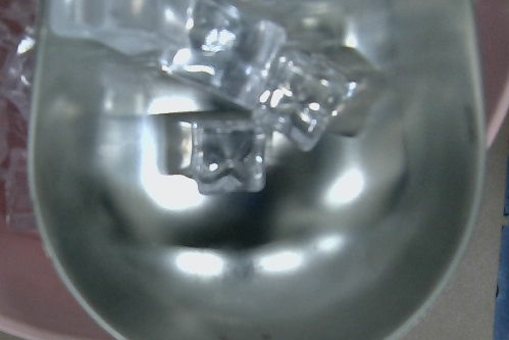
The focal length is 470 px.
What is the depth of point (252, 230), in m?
0.13
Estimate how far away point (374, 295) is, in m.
0.11
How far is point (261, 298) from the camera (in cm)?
12.1
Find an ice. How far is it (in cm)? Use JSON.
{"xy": [307, 91], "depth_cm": 12.1}
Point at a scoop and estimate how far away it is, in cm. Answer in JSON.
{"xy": [268, 288], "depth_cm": 12.2}
